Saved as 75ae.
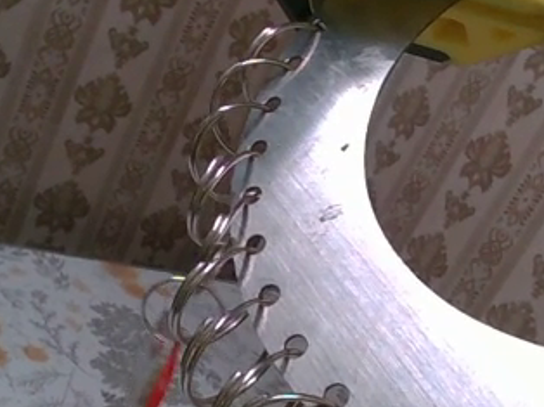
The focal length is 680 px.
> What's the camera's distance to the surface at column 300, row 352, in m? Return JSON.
{"value_m": 0.109}
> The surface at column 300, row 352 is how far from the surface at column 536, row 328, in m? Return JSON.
{"value_m": 0.637}
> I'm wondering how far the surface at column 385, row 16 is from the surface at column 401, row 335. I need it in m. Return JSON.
{"value_m": 0.074}
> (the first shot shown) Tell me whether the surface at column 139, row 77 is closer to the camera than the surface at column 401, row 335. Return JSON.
{"value": false}
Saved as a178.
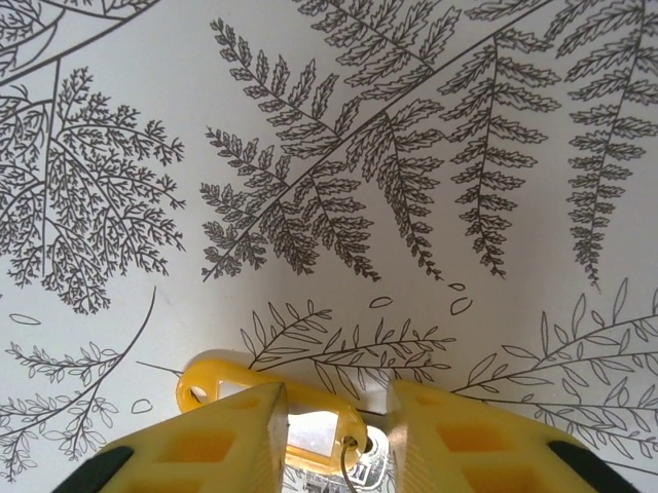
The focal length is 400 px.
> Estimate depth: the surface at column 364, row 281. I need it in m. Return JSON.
{"value_m": 0.088}
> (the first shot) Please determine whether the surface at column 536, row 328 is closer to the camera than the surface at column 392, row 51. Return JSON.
{"value": false}
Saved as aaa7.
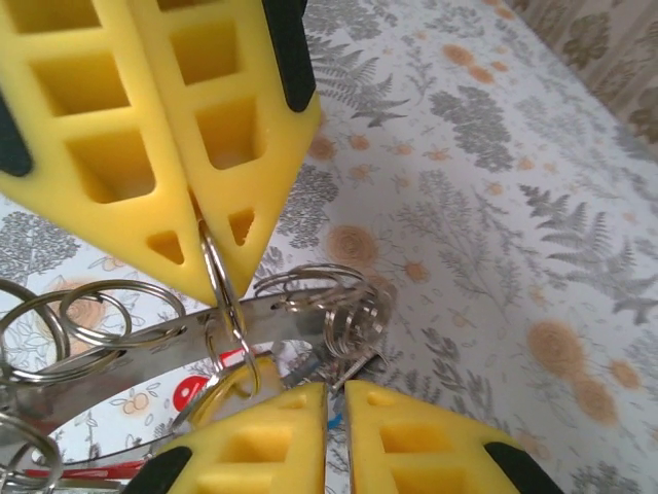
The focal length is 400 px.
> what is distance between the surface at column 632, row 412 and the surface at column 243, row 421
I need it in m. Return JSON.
{"value_m": 0.330}
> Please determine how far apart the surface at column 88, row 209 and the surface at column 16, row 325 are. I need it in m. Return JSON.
{"value_m": 0.244}
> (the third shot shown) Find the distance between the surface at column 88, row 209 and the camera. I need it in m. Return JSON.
{"value_m": 0.061}
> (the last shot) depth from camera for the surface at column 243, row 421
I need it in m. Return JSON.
{"value_m": 0.072}
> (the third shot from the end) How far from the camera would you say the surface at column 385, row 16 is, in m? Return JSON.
{"value_m": 0.146}
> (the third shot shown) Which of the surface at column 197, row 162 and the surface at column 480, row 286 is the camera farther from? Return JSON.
{"value": "surface at column 480, row 286"}
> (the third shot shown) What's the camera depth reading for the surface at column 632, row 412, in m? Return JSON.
{"value_m": 0.287}
